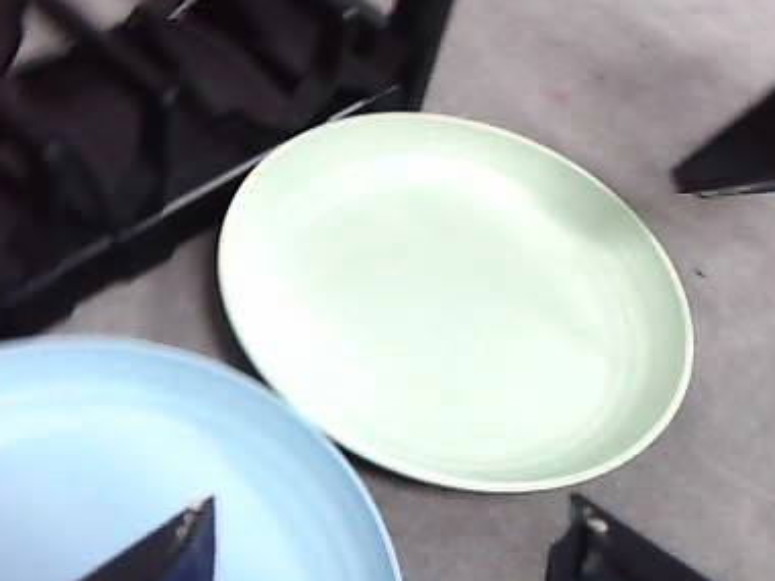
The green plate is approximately 0.198 metres in width.
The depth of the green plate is 0.405 metres.
